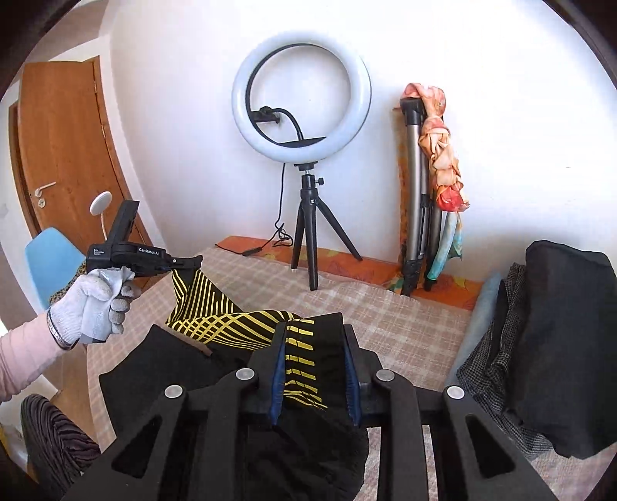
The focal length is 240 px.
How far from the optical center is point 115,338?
0.433 metres

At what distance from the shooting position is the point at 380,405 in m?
0.067

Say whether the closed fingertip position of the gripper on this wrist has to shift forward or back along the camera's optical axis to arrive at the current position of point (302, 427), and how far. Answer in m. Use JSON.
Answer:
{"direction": "forward", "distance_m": 0.085}

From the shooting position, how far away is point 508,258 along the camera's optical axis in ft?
0.950

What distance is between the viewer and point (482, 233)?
12.10 inches

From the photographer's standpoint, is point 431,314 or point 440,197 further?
point 431,314

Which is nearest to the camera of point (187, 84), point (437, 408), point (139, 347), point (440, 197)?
point (437, 408)

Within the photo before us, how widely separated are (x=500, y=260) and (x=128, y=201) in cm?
59.5

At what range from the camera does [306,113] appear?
14.66 inches

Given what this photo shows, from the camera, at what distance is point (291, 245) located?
62.3 cm

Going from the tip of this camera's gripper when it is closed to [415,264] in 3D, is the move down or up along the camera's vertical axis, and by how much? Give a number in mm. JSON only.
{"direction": "up", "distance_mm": 39}

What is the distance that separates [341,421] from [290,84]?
20.59 inches

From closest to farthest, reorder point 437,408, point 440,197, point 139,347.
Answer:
point 437,408, point 440,197, point 139,347

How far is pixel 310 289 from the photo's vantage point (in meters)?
0.440

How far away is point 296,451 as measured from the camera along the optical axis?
0.631 feet

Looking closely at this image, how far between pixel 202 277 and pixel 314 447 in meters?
0.295

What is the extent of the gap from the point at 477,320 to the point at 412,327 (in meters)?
0.099

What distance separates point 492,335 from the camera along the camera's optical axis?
20.1 centimetres

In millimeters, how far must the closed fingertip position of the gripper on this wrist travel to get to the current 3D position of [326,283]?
315

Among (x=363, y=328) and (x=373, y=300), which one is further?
(x=373, y=300)

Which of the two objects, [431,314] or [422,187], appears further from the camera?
[431,314]

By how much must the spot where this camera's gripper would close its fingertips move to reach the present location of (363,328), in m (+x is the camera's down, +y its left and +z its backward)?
(0.054, -0.075, -0.206)

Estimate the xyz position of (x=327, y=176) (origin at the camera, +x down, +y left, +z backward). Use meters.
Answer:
(-0.175, -0.032, -0.438)

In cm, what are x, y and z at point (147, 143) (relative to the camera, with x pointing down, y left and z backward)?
(-67.2, 89.1, -93.0)

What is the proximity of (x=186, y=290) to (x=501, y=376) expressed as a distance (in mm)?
418

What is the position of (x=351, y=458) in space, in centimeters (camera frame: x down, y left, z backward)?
(18.6, -3.9, -17.2)

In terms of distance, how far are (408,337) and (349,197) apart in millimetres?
273
